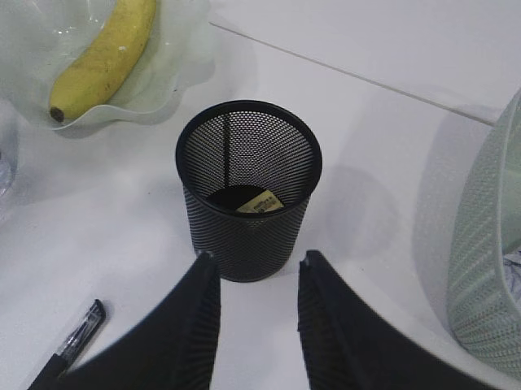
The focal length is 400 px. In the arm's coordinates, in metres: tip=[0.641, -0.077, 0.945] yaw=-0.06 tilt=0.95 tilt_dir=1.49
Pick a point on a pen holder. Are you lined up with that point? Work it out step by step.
Pen holder: pixel (248, 191)
Spot straight below the gripper: (245, 344)
Offset right in the image ≈ 0.002 m
Offset up in the image ≈ 0.114 m
Image right, in the arm's axes = (cos(yaw), sin(yaw)) = (cos(-0.06), sin(-0.06)) = (0.998, -0.060)
Image up, in the arm's axes = (-sin(yaw), cos(yaw)) = (0.060, 0.998)
Move = offset right × image right + offset up × image up = 0.002 × (0.998, -0.060) + 0.114 × (0.060, 0.998) = (0.009, 0.114) m
Goal = tip + move = (0.641, -0.077) + (0.009, 0.114) = (0.650, 0.037) m
Length of the move = √(0.009² + 0.114²) = 0.114 m
Lined up (within 0.02 m)? 0.114 ≥ 0.02, so no
